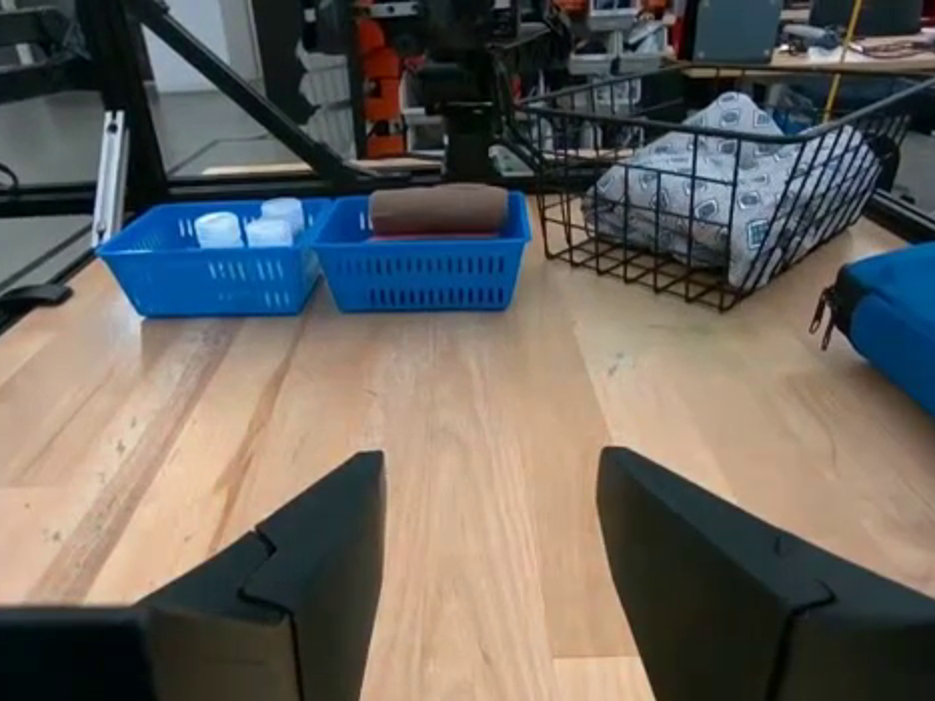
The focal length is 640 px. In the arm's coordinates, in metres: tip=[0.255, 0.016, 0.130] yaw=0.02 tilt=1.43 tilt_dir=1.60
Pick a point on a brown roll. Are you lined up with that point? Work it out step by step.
Brown roll: at (453, 209)
Spot straight below the gripper: below the image
Gap right in the image ≈ 0.002 m
Gap up in the image ≈ 0.399 m
Image right, in the arm's axes = (cos(yaw), sin(yaw)) = (cos(0.02), sin(0.02)) = (1.000, 0.020)
Image up, in the arm's axes = (-sin(yaw), cos(yaw)) = (-0.020, 1.000)
Move = gap right × image right + gap up × image up = 0.002 × (1.000, 0.020) + 0.399 × (-0.020, 1.000) = (-0.006, 0.399) m
New position = tip + move = (0.255, 0.016) + (-0.006, 0.399) = (0.249, 0.415) m
Length of the move = √((-0.006)² + 0.399²) = 0.399 m
Lined up (within 0.02 m)? 0.399 ≥ 0.02, so no
